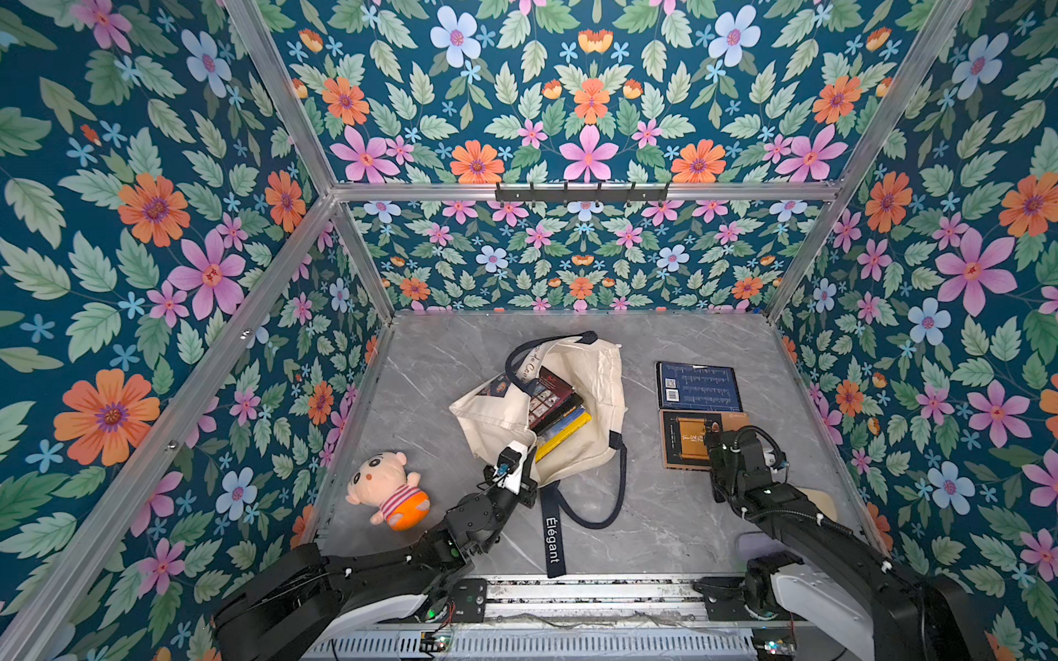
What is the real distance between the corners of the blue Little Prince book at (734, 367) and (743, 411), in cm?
12.5
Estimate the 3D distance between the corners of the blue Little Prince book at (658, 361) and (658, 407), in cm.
12.7
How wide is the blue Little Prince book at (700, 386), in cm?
12.7
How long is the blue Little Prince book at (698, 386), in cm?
20.6
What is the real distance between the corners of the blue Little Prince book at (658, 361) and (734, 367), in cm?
20.4
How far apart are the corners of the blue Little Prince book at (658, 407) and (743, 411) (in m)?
0.206
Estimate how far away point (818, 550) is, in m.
0.537
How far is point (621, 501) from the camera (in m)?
0.856
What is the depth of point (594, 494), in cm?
88.5
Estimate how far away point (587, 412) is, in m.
0.962
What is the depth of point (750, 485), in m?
0.672
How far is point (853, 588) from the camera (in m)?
0.490
